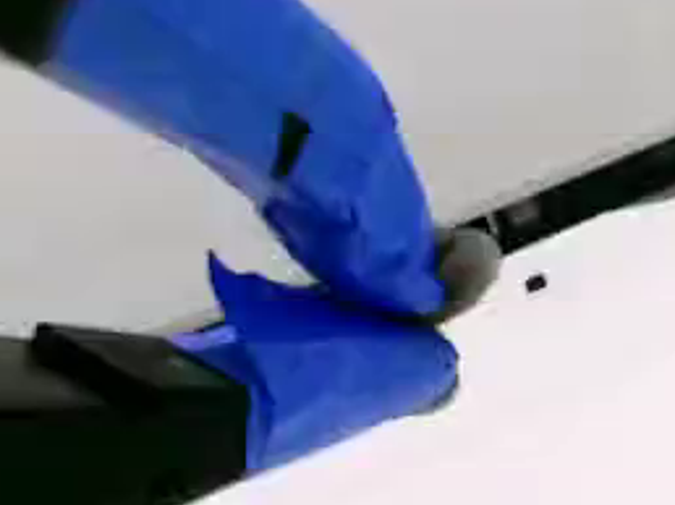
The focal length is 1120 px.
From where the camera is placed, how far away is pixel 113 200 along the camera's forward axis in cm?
73.7

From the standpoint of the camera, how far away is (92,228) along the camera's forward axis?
2.402 feet

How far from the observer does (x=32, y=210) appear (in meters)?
0.722

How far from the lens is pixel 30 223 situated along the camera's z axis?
0.720 meters

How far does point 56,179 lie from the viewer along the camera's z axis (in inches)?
28.67

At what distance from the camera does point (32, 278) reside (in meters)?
0.718

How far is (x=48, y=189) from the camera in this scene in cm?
72.6

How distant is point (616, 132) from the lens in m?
0.890
